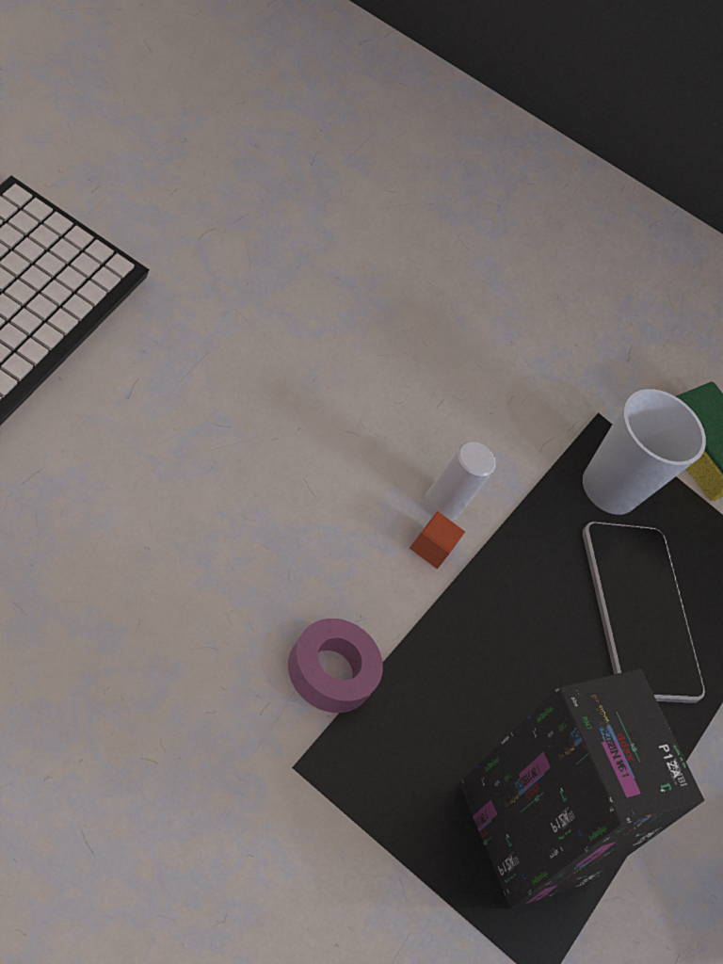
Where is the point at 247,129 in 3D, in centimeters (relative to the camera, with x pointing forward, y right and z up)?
(132.2, -9.9, 30.5)

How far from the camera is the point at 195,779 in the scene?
0.973 metres

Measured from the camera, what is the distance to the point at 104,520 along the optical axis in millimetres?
1055

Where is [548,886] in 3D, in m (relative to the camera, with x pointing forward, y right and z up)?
(0.979, 0.120, -0.259)

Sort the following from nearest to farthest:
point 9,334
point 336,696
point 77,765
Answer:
1. point 77,765
2. point 336,696
3. point 9,334

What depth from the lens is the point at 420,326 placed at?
126.6 centimetres

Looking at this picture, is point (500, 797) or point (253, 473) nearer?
point (500, 797)

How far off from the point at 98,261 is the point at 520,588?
0.404 m

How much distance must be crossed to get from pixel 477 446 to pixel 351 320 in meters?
0.183

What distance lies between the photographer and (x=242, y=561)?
1.077m

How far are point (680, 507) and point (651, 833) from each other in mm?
374

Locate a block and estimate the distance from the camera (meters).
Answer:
(437,539), 1.116 meters

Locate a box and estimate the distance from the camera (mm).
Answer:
[579,787], 916 mm

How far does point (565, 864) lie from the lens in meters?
0.939

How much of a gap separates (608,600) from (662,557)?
0.072 m

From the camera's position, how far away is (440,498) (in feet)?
3.753

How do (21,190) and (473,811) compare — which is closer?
(473,811)

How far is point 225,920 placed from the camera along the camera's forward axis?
3.052 feet

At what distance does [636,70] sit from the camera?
1.399m
